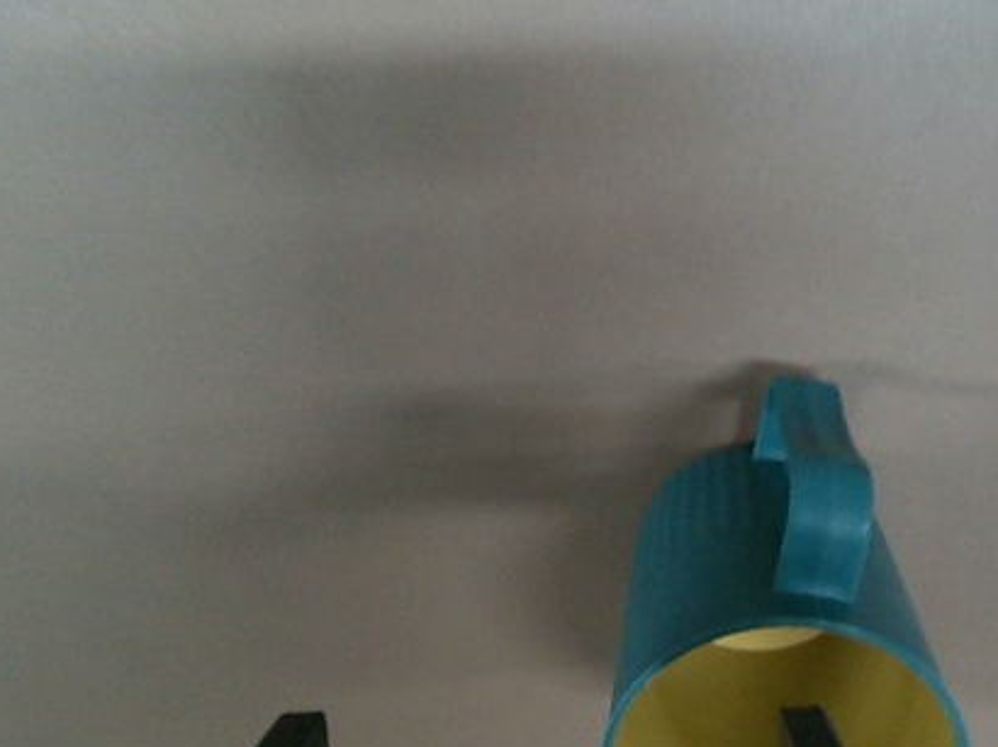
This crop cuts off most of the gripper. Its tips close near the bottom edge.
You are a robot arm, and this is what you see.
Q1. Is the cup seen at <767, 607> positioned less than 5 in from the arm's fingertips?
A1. yes

